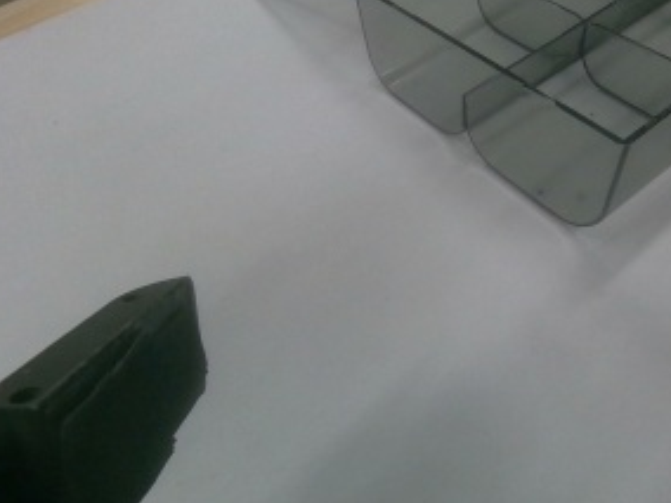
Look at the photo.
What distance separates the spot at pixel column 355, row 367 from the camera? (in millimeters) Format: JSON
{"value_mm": 151}
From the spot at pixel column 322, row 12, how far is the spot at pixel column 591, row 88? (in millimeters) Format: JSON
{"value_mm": 140}
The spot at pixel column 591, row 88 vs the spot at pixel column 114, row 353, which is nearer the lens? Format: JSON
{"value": "spot at pixel column 114, row 353"}
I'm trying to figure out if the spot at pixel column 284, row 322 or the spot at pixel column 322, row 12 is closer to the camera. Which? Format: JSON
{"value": "spot at pixel column 284, row 322"}
